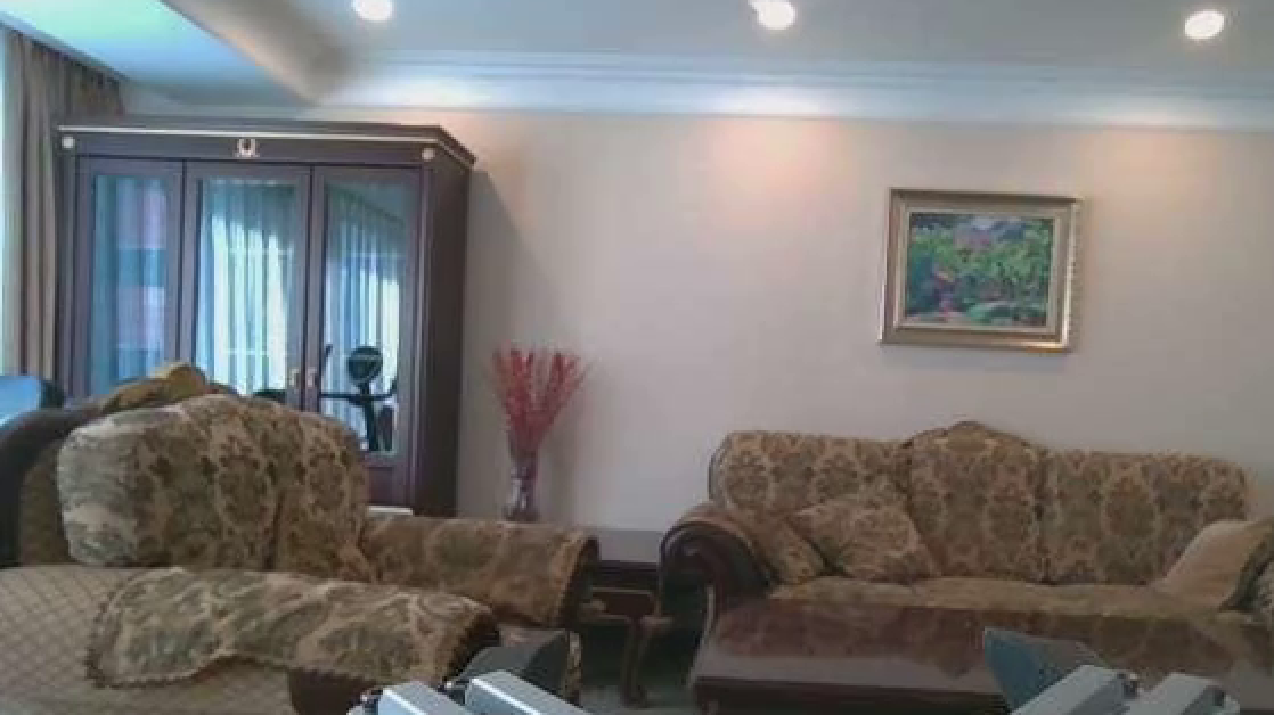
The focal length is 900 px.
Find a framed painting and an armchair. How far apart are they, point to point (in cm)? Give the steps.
Framed painting: pixel (978, 265), depth ≈ 378.2 cm
Armchair: pixel (206, 636), depth ≈ 145.5 cm
Gap across the image ≈ 217.0 cm
Depth gap = 378.2 − 145.5 = 232.7 cm
Straight-line distance = √(gap across the image² + depth gap²) = √(217.0² + 232.7²) = 318.2 cm
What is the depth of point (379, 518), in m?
2.541
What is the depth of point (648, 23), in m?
3.503
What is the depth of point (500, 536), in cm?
245.2
